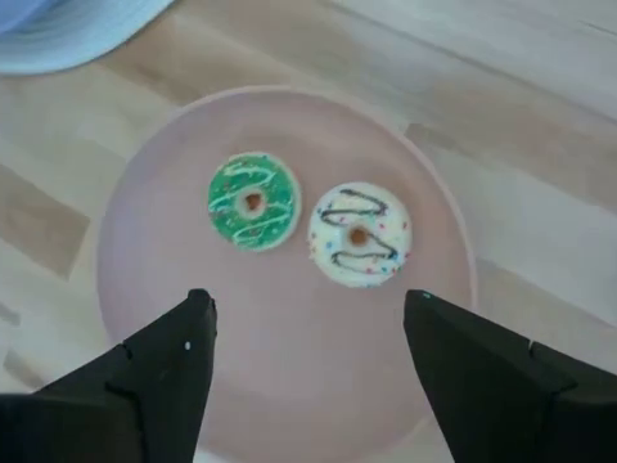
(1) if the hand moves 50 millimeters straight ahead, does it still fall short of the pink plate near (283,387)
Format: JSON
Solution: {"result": true}
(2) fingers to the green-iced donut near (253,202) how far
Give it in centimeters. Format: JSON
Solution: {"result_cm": 10.5}
